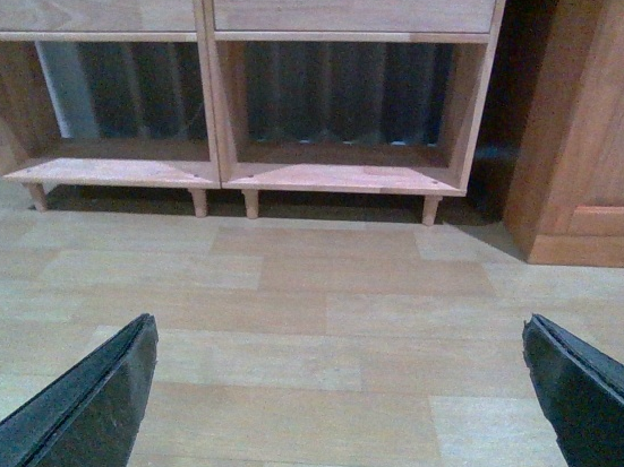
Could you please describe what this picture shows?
The picture shows an empty stretch of pale wood-plank flooring in front of a low open wooden unit on short legs, with a browner wooden piece of furniture to the right and dark gripper fingers at the lower corners.
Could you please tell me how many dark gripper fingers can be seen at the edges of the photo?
Two gripper fingers.
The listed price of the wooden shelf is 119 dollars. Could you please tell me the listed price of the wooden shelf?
The listed price of the wooden shelf is 119 dollars.
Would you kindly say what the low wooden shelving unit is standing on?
The shelving unit is standing on the pale wood-plank floor.
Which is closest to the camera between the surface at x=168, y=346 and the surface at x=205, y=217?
That's the surface at x=168, y=346.
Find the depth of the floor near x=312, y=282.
The camera is 0.975 m from the floor near x=312, y=282.
